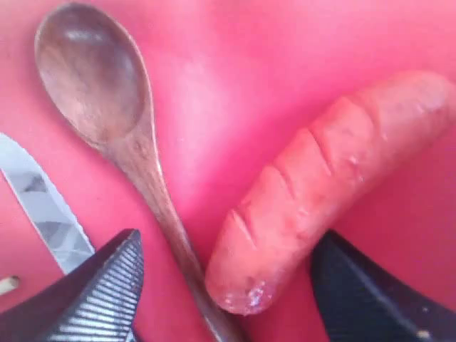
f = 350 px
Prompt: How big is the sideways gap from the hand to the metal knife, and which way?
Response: left by 0.073 meters

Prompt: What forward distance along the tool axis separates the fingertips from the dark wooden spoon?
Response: approx. 0.031 meters

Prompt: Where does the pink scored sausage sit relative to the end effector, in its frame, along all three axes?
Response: right by 0.029 meters, then up by 0.031 meters, then back by 0.011 meters

